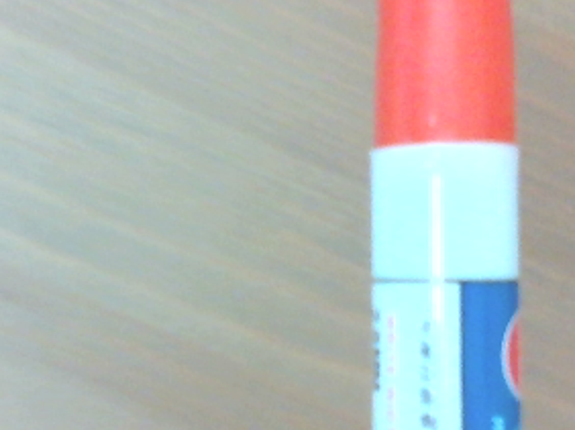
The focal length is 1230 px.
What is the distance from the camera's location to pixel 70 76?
0.265 meters

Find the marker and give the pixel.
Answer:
(445, 270)

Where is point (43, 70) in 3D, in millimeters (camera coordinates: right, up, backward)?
(-53, 31, -264)

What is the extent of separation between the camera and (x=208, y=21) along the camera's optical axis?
268 mm

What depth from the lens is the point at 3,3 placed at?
26.1 cm

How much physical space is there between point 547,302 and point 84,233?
0.103m

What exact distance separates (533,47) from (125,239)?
0.097m

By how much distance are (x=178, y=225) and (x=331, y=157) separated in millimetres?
37

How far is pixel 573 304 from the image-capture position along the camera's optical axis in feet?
0.923

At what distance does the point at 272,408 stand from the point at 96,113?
0.253 ft

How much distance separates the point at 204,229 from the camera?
0.273m

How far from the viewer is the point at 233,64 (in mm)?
270

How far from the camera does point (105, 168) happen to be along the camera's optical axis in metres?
0.268

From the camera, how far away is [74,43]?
0.867 feet

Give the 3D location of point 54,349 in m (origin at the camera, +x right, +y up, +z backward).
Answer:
(-0.052, -0.030, -0.271)
